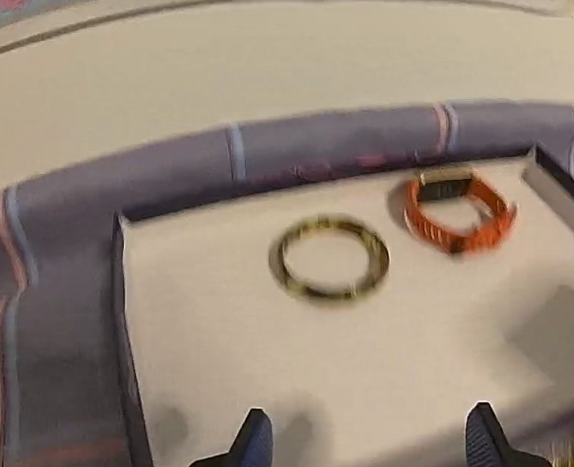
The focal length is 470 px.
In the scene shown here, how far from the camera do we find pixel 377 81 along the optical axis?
0.343 m

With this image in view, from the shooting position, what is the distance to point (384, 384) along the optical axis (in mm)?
200

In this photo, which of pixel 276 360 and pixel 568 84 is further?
pixel 568 84

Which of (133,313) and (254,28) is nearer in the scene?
(133,313)

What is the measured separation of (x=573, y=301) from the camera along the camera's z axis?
0.234 metres

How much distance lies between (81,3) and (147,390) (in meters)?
0.231

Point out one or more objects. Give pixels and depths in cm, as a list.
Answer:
- white tray (214, 386): 20.2 cm

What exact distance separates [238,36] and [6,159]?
0.181m

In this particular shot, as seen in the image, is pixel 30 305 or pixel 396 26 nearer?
pixel 30 305

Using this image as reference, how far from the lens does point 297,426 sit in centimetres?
18.6

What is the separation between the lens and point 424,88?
0.357 metres

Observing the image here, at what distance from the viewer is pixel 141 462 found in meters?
0.149

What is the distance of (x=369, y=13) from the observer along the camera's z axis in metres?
0.308

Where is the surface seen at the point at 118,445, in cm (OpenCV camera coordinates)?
(-7.9, 9.0, 18.1)

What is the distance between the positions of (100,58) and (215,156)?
0.352ft

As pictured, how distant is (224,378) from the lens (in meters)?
0.205

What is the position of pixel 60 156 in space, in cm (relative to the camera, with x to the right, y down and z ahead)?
(-16.1, -5.8, 29.8)
